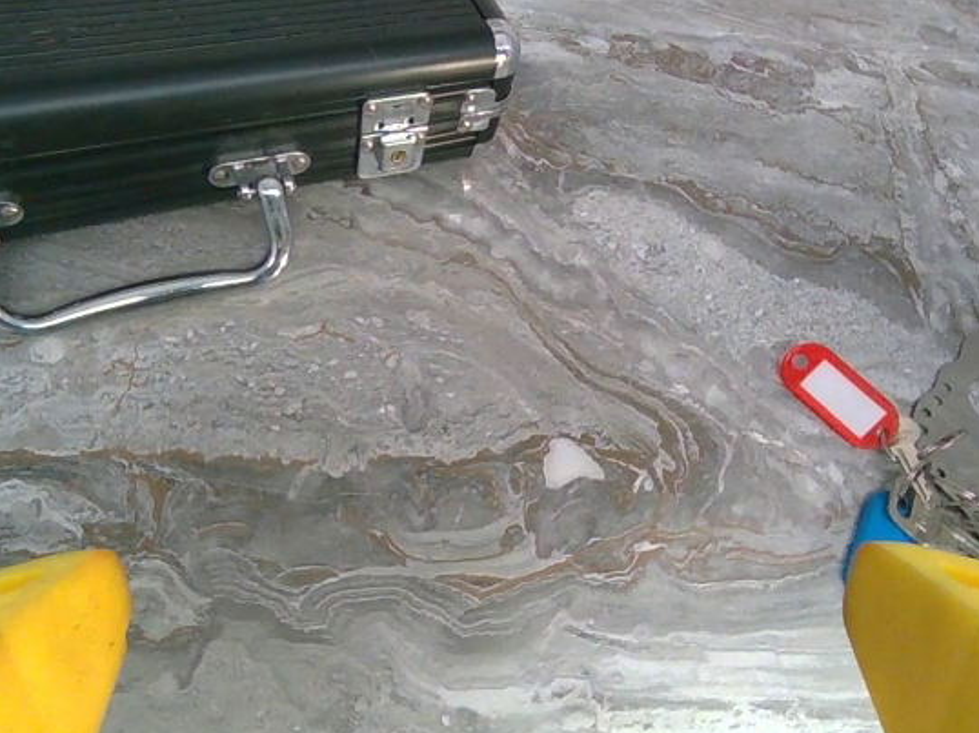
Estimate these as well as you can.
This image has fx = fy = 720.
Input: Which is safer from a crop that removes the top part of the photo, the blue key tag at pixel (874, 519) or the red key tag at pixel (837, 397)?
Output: the blue key tag
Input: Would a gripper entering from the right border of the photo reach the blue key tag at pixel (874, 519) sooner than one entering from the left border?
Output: yes
